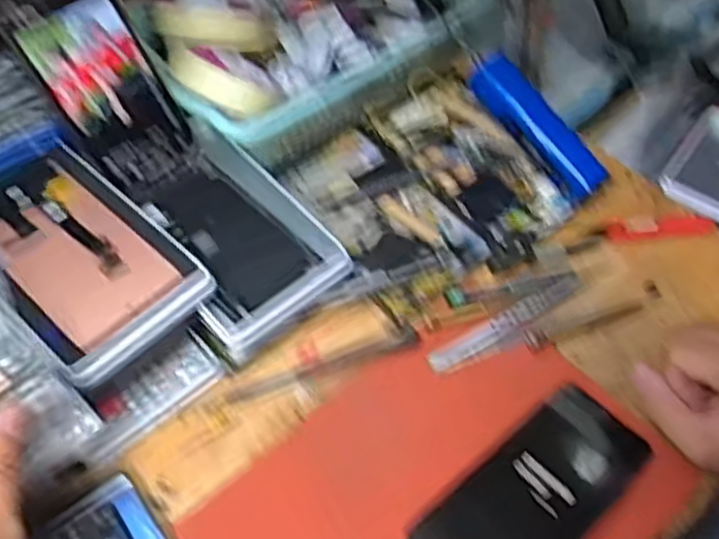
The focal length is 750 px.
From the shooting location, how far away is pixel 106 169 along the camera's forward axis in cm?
56.1

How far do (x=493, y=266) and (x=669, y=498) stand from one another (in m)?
0.196

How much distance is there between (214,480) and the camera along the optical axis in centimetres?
48.4

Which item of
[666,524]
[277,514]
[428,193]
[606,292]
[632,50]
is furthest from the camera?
[632,50]

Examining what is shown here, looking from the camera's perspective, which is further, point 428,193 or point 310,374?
point 428,193

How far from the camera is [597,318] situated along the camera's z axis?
0.516m

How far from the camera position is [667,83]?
0.739m

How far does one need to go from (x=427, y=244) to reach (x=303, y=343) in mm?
117

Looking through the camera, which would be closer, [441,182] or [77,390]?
[77,390]

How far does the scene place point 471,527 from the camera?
1.380 feet

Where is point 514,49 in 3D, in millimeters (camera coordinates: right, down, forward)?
(123, -174, 575)

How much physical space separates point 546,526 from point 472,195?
0.816 ft

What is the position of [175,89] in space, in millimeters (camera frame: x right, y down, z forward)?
(-133, -133, 569)

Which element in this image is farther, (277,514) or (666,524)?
(277,514)

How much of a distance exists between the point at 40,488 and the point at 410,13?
17.46 inches

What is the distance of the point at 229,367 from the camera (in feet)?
1.714

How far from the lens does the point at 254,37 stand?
0.630 meters

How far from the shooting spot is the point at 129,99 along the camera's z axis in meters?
0.559

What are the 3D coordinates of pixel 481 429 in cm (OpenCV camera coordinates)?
(8.1, 10.4, 49.1)

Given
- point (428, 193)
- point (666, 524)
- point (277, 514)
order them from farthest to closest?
point (428, 193) > point (277, 514) > point (666, 524)

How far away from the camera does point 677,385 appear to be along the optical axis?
16.85 inches

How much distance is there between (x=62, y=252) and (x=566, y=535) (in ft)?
1.177

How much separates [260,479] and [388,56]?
0.362 meters
